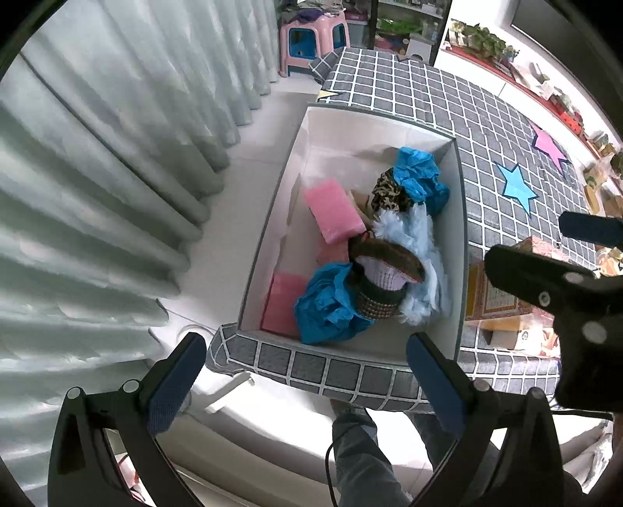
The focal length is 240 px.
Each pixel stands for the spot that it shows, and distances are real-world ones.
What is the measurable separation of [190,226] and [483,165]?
0.918 m

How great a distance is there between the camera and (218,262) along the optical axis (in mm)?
886

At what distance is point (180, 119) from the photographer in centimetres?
59.5

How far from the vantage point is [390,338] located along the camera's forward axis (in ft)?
0.878

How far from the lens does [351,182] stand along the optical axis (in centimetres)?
32.4

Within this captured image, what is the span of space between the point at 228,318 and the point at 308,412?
444mm

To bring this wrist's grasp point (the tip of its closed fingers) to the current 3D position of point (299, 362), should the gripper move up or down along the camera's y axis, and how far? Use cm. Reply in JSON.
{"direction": "down", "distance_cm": 7.8}

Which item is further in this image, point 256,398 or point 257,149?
point 257,149

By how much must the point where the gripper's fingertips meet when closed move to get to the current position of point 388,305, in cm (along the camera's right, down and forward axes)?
(7.3, 0.0, 7.0)

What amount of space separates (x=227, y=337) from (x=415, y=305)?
26.0cm

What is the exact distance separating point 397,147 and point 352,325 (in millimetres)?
247

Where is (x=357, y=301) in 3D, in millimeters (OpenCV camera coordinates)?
(47, 32, 213)

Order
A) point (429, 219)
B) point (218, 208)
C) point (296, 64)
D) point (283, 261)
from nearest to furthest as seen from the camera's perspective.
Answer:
point (429, 219) → point (283, 261) → point (218, 208) → point (296, 64)

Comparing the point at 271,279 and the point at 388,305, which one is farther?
the point at 271,279

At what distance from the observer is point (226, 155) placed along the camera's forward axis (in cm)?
93.8

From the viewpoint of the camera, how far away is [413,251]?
21.8 cm

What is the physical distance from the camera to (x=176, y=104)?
54.4 cm

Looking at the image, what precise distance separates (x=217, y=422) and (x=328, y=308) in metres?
0.833

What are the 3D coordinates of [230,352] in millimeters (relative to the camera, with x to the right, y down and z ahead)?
(-96, 110, 282)

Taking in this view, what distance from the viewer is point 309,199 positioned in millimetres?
257

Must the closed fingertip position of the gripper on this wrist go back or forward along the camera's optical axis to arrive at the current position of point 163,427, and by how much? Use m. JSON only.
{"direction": "back", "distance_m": 0.072}

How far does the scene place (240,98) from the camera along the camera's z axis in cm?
86.9

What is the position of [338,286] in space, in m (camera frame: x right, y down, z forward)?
(0.029, 0.018, 0.215)

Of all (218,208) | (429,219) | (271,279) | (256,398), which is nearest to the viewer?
(429,219)

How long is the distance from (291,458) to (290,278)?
0.811m

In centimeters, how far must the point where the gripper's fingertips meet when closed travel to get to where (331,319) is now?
9.9

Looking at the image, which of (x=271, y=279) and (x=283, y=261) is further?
(x=283, y=261)
